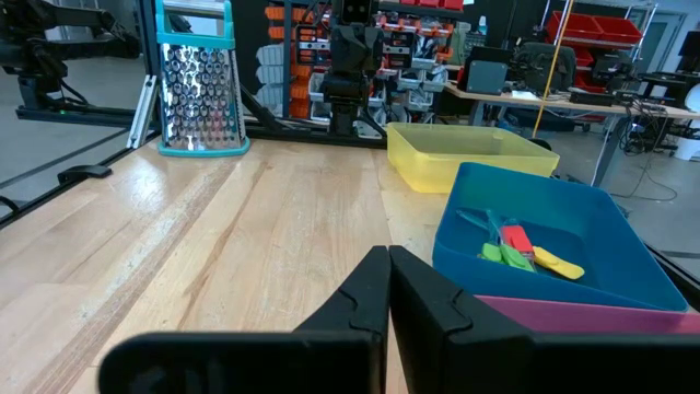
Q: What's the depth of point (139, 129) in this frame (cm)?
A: I'd estimate 64.8 cm.
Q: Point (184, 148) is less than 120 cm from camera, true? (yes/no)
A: yes
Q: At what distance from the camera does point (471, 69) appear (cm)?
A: Its depth is about 220.8 cm.
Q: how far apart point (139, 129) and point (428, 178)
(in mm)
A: Straight line: 530 mm.
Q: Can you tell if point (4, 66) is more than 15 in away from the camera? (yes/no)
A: yes
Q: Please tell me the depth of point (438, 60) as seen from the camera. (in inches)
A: Estimated at 90.3 in.
